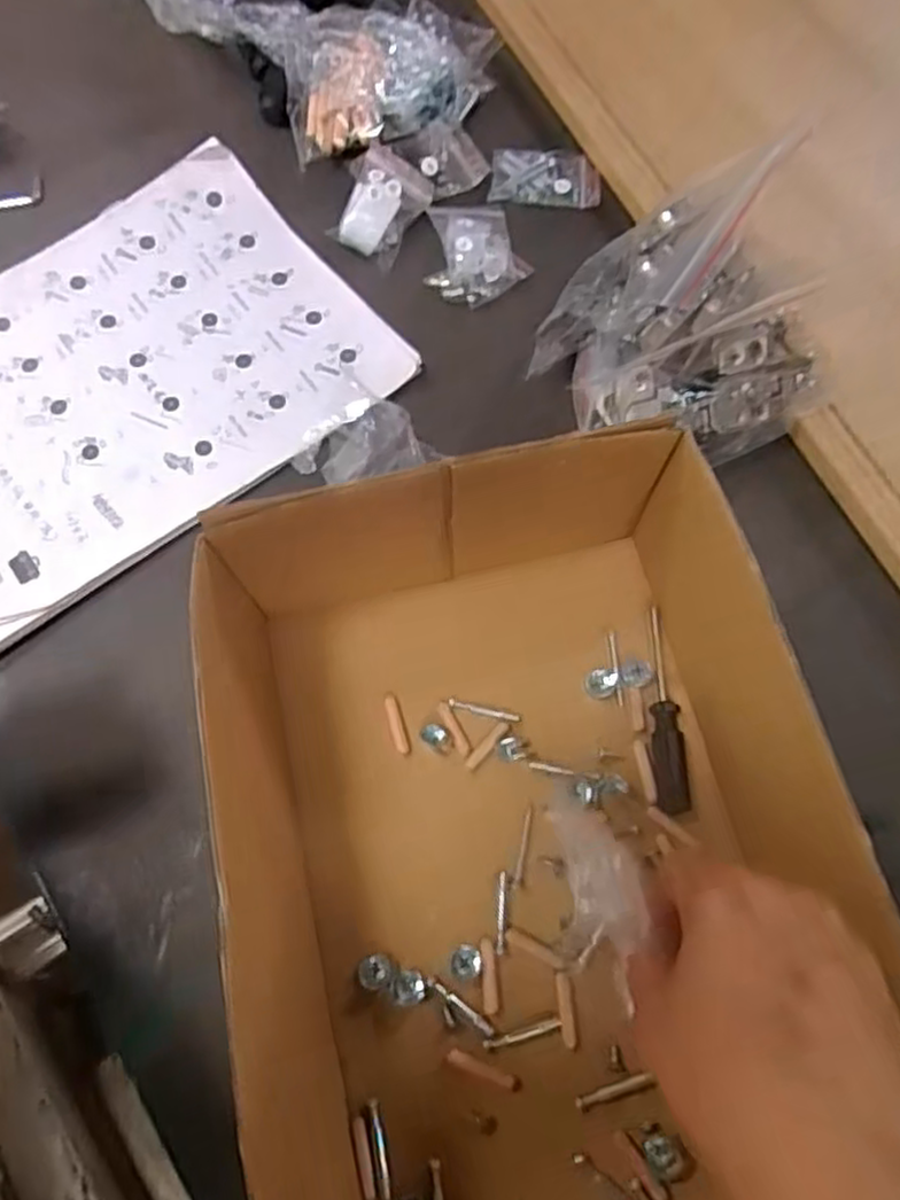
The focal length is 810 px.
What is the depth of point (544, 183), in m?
0.503
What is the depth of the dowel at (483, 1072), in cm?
33.7
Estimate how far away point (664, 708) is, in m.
0.375
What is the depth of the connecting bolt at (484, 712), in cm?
38.9
